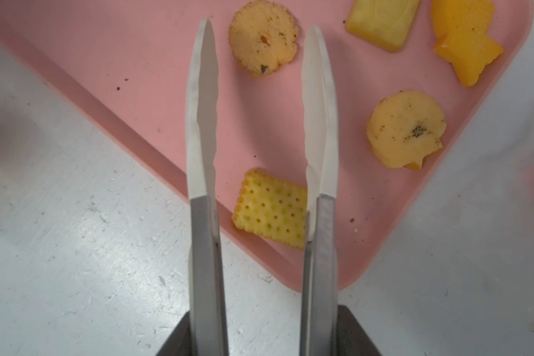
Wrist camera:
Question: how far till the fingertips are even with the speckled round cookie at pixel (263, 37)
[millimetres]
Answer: 120mm.

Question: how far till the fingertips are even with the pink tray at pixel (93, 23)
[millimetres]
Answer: 124mm.

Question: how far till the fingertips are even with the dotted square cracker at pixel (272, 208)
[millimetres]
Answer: 67mm.

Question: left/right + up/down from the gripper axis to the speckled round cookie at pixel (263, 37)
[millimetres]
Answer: Right by 6mm, then up by 81mm.

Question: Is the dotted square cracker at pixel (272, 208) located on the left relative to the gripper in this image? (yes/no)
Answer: No.

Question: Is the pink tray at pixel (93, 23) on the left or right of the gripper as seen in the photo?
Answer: Left.

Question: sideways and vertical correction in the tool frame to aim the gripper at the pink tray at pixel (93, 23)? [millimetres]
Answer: Left by 99mm, then up by 88mm.

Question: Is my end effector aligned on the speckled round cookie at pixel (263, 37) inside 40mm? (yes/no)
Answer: No.

